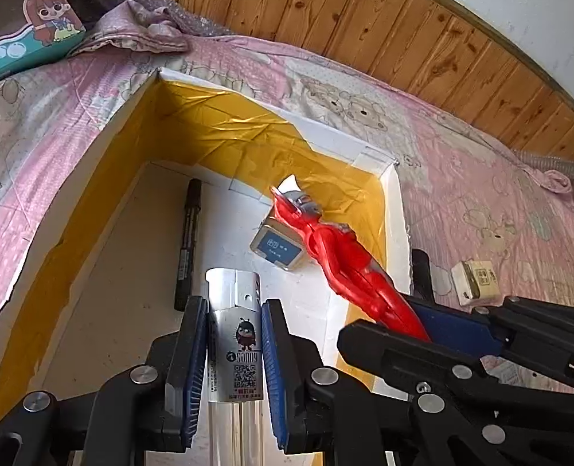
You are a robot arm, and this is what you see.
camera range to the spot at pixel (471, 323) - 128 mm
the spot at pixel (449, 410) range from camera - 69 mm
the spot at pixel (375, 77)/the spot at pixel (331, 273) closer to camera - the spot at pixel (331, 273)
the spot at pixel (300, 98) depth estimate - 510 mm
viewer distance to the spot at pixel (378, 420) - 68 mm
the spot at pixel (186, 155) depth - 331 mm
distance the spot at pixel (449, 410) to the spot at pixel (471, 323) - 70 mm
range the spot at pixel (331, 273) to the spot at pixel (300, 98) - 447 mm
